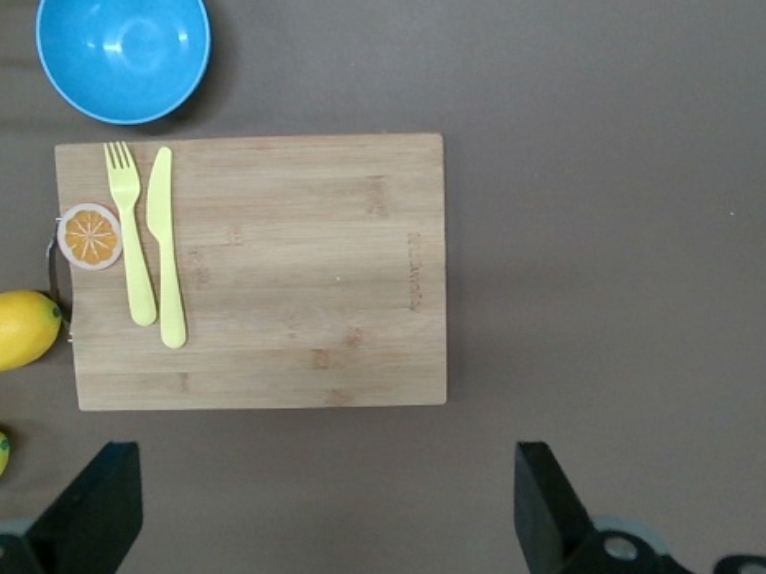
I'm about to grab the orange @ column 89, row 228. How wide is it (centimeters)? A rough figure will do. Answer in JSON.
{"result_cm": 5}
